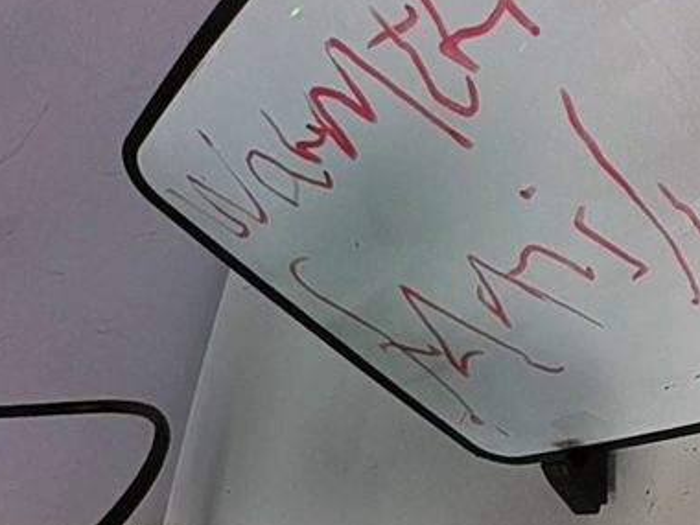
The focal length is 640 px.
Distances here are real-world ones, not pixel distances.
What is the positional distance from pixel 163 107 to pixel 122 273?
531mm

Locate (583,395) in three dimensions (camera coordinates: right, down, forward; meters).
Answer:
(0.083, 0.047, 0.211)

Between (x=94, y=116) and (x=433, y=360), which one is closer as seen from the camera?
(x=433, y=360)

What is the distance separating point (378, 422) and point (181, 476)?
362 mm

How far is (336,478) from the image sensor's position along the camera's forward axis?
413mm

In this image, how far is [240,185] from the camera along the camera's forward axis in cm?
19.8

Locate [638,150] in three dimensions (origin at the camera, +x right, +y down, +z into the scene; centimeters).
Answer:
(6.6, -2.7, 13.4)

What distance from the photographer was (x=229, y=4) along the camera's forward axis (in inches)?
5.80

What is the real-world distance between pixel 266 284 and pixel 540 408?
0.114 meters

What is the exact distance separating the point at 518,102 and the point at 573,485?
16.3 centimetres

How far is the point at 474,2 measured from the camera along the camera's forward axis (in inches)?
4.90

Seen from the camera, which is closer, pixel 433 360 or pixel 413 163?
pixel 413 163

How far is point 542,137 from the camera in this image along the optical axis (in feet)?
0.469

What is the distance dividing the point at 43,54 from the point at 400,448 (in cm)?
56.5

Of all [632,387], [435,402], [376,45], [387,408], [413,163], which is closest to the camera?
[376,45]

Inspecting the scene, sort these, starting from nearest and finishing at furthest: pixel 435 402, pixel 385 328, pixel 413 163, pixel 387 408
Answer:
pixel 413 163, pixel 385 328, pixel 435 402, pixel 387 408

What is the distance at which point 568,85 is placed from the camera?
13.0cm

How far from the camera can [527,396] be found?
0.739 feet

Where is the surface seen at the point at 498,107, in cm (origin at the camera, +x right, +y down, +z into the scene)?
(3.4, -3.6, 14.2)

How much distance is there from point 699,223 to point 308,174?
0.109m

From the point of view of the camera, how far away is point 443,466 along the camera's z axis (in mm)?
333

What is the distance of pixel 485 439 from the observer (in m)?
0.261

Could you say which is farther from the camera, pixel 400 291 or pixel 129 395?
pixel 129 395
